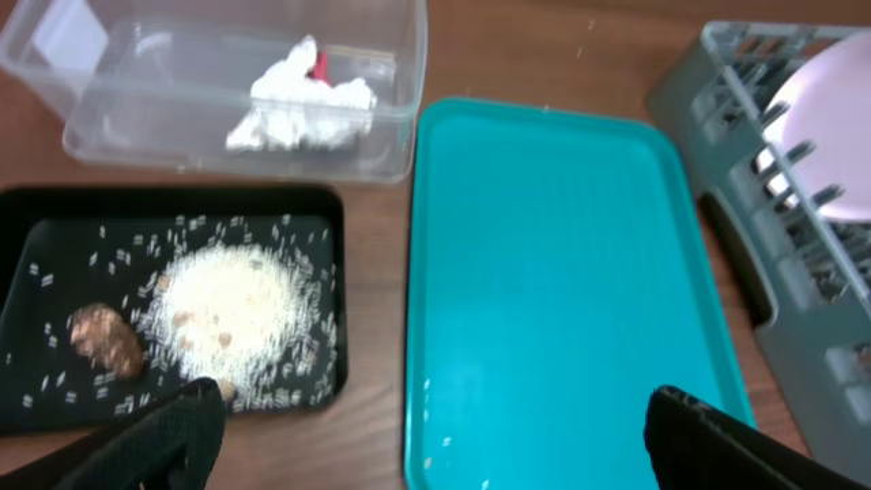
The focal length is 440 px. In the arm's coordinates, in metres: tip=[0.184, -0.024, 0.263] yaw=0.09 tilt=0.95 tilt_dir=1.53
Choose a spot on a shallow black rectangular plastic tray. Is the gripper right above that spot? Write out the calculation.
Shallow black rectangular plastic tray: pixel (52, 218)
Where the gripper would land: (369, 453)
Error right in the picture ≈ -0.276 m
Error up in the picture ≈ 0.171 m
Picture right, in the arm's axes = (cos(yaw), sin(yaw)) = (cos(0.09), sin(0.09)) = (0.996, 0.090)
Picture up, in the arm's axes = (-sin(yaw), cos(yaw)) = (-0.090, 0.996)
Move = error right × picture right + error up × picture up = -0.276 × (0.996, 0.090) + 0.171 × (-0.090, 0.996) = (-0.290, 0.145) m
Goal = tip + move = (0.184, -0.024) + (-0.290, 0.145) = (-0.106, 0.121) m
Distance to move = √((-0.290)² + 0.145²) = 0.324 m
Lined up (within 0.02 m)? 0.324 ≥ 0.02, so no
